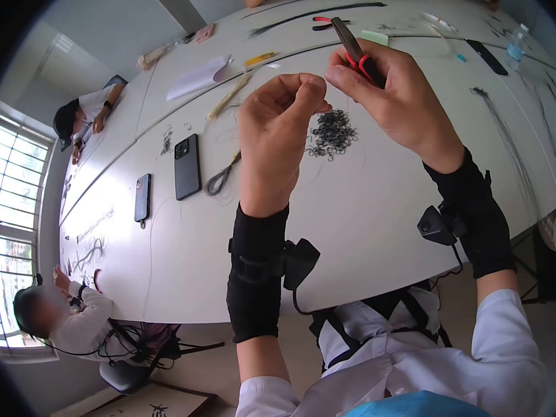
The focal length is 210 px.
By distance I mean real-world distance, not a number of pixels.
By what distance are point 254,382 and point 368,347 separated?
0.862 ft

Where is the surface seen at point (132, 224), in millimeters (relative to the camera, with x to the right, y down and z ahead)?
(-439, 42, 528)

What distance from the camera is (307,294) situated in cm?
35.5

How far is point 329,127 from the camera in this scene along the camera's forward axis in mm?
390

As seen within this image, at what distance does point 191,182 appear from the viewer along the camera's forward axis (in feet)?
1.504

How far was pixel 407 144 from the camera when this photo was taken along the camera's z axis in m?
0.140

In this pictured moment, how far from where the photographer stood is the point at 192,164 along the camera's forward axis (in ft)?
1.542

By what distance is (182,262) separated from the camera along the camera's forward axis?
17.40 inches

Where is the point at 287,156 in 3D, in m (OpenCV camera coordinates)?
(0.007, -0.041, 0.165)

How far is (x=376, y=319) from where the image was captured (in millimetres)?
401

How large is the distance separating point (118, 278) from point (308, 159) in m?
0.676

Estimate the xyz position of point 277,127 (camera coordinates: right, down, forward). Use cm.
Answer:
(-0.1, -6.4, 16.1)

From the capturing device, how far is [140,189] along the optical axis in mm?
527

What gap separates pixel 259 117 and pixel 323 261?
0.274m

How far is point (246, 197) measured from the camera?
0.190 meters
